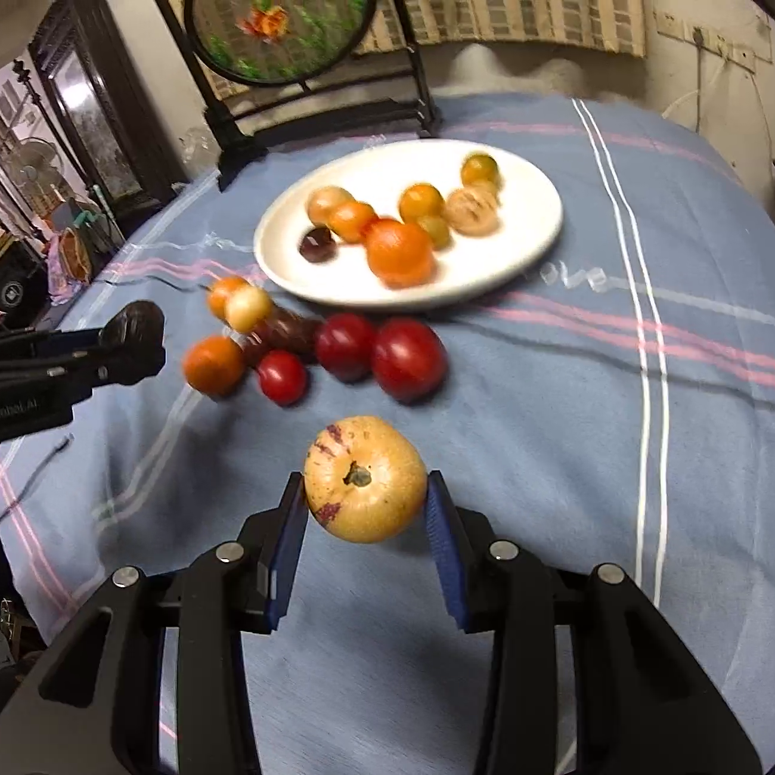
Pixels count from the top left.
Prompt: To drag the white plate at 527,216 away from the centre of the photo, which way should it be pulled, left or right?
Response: right

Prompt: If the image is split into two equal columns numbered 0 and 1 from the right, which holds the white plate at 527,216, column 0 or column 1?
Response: column 0

